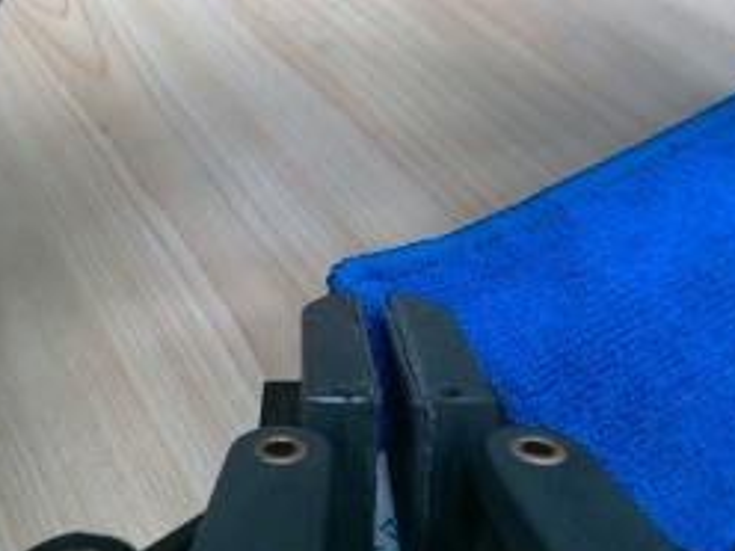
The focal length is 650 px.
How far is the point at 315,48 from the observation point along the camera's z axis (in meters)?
0.227

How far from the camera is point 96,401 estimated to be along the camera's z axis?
0.471ft

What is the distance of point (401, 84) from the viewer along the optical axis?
0.714 ft

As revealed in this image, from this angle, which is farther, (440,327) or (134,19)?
(134,19)

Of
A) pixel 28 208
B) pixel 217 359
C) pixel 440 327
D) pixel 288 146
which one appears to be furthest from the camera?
pixel 288 146

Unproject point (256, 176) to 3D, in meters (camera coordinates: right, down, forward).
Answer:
(-0.033, -0.029, 0.189)

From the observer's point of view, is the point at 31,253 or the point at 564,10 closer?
the point at 31,253

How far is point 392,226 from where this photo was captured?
7.11 inches

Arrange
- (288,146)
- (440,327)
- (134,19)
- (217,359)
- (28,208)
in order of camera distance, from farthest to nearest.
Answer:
(134,19) → (288,146) → (28,208) → (217,359) → (440,327)

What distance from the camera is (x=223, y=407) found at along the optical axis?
145 millimetres

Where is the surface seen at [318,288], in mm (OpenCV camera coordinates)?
(-13, 4, 166)

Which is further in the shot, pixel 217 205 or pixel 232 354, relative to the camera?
pixel 217 205

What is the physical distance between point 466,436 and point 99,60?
0.199m

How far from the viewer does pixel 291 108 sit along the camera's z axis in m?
0.208

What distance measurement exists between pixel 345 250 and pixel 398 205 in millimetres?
22

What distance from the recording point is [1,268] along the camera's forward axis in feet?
0.539

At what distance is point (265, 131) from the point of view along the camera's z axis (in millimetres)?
201

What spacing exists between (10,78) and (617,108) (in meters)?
0.201

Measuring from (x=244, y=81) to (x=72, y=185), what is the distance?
67mm

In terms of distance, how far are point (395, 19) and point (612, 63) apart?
0.252 feet

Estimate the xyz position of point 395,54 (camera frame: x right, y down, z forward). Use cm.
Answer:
(0.9, -7.6, 22.8)

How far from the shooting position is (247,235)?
0.176 m

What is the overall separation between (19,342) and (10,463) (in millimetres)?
32
